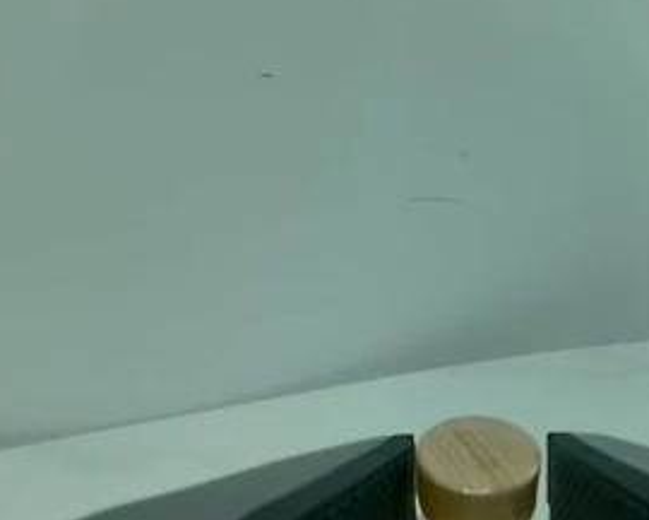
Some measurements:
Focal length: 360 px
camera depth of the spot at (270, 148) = 280 millimeters
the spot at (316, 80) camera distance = 283 millimeters
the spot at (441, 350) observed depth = 363 millimeters
